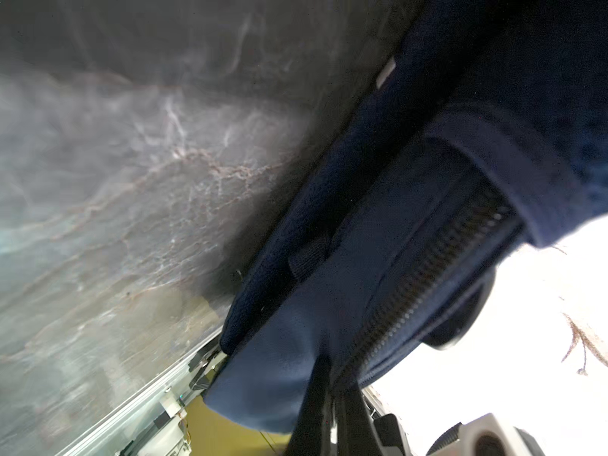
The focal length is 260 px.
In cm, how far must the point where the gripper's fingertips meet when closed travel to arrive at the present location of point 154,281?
7.5

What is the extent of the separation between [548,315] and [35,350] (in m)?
0.685

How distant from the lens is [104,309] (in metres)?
0.096

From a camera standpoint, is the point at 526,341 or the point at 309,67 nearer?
the point at 309,67

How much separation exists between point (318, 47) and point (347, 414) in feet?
0.292

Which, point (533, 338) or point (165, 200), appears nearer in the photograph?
point (165, 200)

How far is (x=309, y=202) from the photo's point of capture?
4.13 inches

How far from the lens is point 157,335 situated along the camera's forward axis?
0.167 meters

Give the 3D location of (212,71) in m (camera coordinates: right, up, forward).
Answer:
(-0.017, 0.028, 0.051)

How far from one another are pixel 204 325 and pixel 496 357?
622 millimetres

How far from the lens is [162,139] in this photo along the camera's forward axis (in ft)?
0.183

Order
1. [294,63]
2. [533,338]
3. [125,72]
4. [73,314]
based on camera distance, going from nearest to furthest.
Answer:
[125,72]
[294,63]
[73,314]
[533,338]

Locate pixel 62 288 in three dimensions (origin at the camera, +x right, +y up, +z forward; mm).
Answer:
(-60, -14, 72)

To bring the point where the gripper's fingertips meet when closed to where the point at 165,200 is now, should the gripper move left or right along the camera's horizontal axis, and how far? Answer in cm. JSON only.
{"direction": "left", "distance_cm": 4.7}

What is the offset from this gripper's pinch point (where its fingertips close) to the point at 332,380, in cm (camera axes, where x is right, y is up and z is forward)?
(-0.2, 0.5, -1.6)

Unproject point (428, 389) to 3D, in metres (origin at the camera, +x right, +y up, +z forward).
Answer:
(0.334, -0.405, 0.651)

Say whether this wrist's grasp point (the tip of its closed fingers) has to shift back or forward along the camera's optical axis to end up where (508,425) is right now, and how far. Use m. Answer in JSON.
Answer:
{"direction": "forward", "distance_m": 0.046}

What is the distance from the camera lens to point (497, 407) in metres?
0.553

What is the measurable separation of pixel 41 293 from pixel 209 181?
45 mm

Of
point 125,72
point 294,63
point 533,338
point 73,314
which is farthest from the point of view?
point 533,338

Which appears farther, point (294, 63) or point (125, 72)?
point (294, 63)

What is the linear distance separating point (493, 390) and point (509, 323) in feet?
0.574

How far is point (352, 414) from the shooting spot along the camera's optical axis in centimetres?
6.6

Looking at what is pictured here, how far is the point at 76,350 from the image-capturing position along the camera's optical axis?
106mm

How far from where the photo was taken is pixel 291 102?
0.247ft

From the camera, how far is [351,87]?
0.093m

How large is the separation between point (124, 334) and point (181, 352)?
176 millimetres
